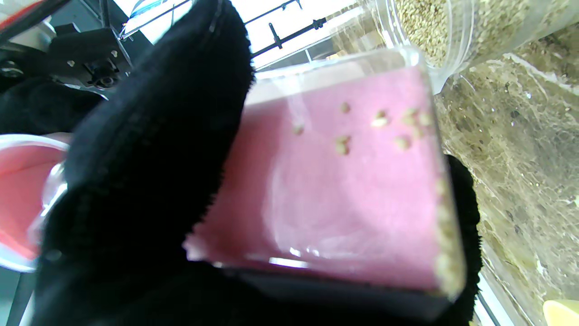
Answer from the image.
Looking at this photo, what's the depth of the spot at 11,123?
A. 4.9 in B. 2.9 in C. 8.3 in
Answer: A
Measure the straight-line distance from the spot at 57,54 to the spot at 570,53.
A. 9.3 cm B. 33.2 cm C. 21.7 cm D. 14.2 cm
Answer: B
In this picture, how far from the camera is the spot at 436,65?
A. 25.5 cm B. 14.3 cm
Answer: B
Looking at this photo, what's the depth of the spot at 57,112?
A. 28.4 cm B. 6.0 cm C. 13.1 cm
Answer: C
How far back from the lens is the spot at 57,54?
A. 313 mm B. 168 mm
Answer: B
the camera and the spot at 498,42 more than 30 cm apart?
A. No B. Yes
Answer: A
